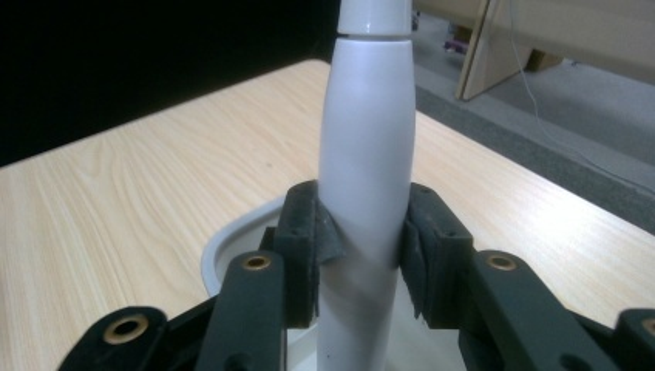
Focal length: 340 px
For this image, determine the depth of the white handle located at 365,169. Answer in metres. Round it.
about 0.08 metres

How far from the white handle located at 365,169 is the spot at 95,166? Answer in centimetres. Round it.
about 38 centimetres

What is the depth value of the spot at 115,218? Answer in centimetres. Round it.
about 31 centimetres

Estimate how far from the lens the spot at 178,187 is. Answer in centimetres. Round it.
about 33 centimetres

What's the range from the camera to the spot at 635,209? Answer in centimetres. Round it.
about 120 centimetres

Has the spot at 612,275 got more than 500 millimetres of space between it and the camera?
no

